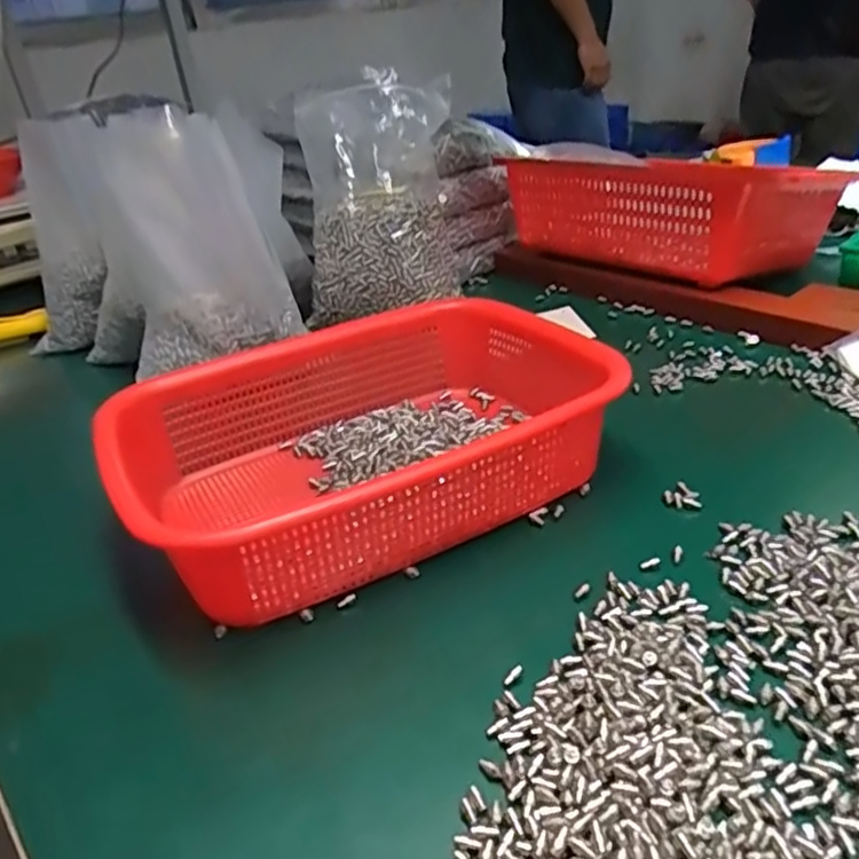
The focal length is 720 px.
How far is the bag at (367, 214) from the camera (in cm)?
68.6
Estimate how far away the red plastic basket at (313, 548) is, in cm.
44.5
